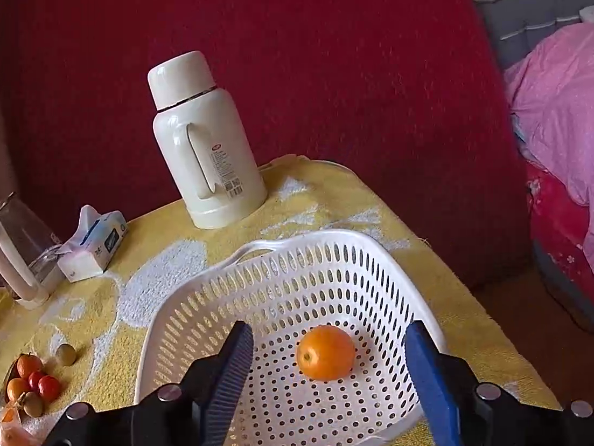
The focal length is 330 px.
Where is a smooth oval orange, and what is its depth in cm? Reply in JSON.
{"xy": [325, 350], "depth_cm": 20.0}
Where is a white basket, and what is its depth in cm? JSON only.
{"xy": [292, 423], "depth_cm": 19.2}
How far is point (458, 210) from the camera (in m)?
1.04
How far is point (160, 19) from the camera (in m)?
0.74
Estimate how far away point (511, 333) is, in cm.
93.7
